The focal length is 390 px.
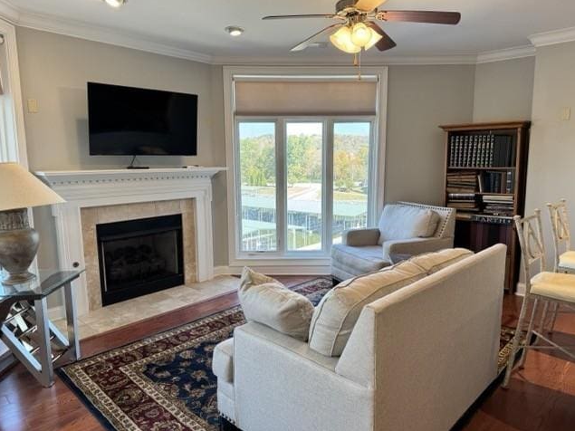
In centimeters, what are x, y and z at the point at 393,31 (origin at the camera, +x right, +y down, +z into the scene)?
(96, -167, 355)

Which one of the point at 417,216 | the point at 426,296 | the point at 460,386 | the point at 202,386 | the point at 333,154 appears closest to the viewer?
the point at 426,296

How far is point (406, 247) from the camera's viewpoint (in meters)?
3.67

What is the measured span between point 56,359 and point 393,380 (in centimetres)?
234

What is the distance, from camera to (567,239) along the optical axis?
2958 mm

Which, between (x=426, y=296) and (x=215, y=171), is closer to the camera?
(x=426, y=296)

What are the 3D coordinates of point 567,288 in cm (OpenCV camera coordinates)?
(163, 42, 227)

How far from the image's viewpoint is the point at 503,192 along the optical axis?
4.10 meters

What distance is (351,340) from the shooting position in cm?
141

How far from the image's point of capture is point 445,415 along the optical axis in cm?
188

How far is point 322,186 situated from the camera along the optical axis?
474 centimetres

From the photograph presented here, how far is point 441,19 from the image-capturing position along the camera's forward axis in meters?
2.23

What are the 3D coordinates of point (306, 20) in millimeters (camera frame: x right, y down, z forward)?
(158, -1623, 3254)

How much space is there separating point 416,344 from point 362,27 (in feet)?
5.69

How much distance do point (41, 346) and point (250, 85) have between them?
330 centimetres

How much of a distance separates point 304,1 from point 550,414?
306 centimetres

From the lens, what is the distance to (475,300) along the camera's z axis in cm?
200

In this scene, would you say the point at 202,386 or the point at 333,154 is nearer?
the point at 202,386

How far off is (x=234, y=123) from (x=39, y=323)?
290 cm

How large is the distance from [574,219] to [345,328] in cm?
323

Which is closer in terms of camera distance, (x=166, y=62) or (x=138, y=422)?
(x=138, y=422)

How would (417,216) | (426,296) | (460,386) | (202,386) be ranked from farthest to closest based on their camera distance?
1. (417,216)
2. (202,386)
3. (460,386)
4. (426,296)

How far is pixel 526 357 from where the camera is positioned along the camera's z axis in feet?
9.13
